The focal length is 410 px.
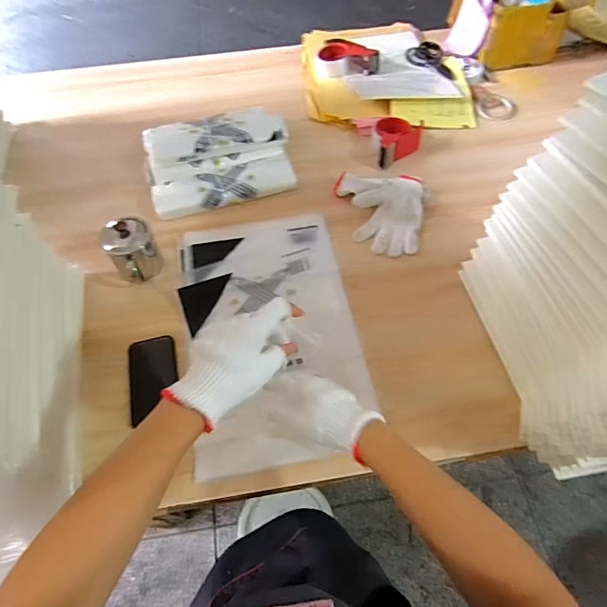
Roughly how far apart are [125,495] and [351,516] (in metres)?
1.173

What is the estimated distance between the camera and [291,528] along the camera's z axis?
0.661 m

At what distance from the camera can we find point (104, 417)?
0.625 m

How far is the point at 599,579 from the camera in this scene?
1241mm

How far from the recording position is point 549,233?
0.513m

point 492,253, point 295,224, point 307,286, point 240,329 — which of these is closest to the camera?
point 240,329

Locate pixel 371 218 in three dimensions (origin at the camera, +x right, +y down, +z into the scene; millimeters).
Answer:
(141, -176, 846)

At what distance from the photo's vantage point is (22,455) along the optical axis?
1.404 feet

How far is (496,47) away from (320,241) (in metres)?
0.814

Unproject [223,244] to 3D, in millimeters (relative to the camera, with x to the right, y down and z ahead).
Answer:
(-164, -121, 839)

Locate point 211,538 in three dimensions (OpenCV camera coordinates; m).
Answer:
(-0.292, 0.747, 1.298)

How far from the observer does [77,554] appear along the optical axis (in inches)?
12.38

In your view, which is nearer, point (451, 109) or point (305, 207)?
point (305, 207)

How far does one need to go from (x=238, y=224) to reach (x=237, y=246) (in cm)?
5.8

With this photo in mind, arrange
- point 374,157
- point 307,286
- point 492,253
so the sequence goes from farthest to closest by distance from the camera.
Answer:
point 374,157 > point 307,286 > point 492,253

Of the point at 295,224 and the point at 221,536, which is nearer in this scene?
the point at 295,224

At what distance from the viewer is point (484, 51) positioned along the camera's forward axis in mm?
1119

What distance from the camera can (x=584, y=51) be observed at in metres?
1.224

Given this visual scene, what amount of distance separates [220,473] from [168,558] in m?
0.922

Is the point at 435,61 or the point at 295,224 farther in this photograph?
the point at 435,61

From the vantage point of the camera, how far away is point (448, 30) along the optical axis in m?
1.254

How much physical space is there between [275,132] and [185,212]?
0.905 feet

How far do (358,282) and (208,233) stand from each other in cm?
32.8
